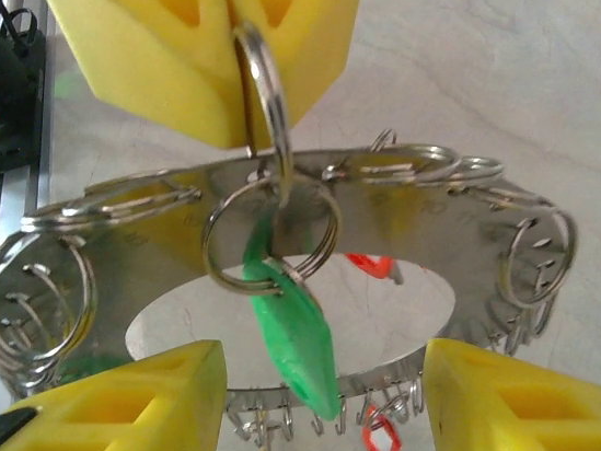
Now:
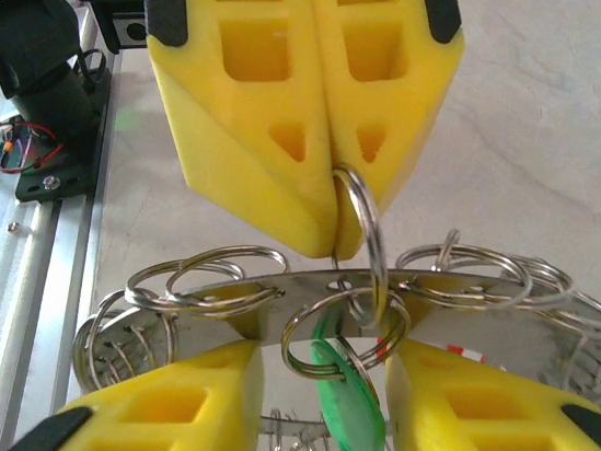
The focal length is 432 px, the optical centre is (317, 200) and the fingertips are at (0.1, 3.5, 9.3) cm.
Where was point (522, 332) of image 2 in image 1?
[461, 231]
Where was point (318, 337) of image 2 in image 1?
[250, 258]
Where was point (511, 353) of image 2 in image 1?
[455, 260]
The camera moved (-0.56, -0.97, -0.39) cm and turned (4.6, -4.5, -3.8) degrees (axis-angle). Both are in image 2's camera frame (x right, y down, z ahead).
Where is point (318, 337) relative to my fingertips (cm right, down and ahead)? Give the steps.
In image 1: (250, 258)
Lens distortion: small
Without the rotation = (250, 258) rotated by (-4.6, 4.5, 3.8) degrees = (279, 290)
Disparity in y = 290 - 337 = -47 px
Pixels from centre = 290 - 200 = 90 px
Depth = (focal length * move down - pixels from centre * move ahead) / disparity = (432 * (-0.97) - 90 * (-0.39)) / (-47) = (-419.04 - (-35.1)) / (-47) = -383.94 / (-47) = 8.2 cm
Right of the camera = (x - centre x) * depth / focal length = (318 - 317) * 8.2 / 432 = 0.0 cm
Down from the camera = (y - centre y) * depth / focal length = (337 - 200) * 8.2 / 432 = 2.6 cm
Offset = (right, down, depth) - fingertips = (0.0, 2.6, 8.2) - (0.1, 3.5, 9.3) = (-0.1, -0.9, -1.1) cm
Between the fingers? maybe
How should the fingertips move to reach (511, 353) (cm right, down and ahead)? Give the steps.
In image 1: (455, 260)
Lens distortion: small
Without the rotation = (455, 260) rotated by (-4.6, 4.5, 3.8) degrees = (490, 309)
Disparity in y = 309 - 353 = -44 px
Pixels from centre = 309 - 200 = 109 px
Depth = (focal length * move down - pixels from centre * move ahead) / disparity = (432 * (-0.97) - 109 * (-0.39)) / (-44) = (-419.04 - (-42.51)) / (-44) = -376.53 / (-44) = 8.6 cm
Right of the camera = (x - centre x) * depth / focal length = (511 - 317) * 8.6 / 432 = 3.9 cm
Down from the camera = (y - centre y) * depth / focal length = (353 - 200) * 8.6 / 432 = 3.0 cm
Offset = (right, down, depth) - fingertips = (3.9, 3.0, 8.6) - (0.1, 3.5, 9.3) = (3.8, -0.5, -0.7) cm
Between the fingers? maybe
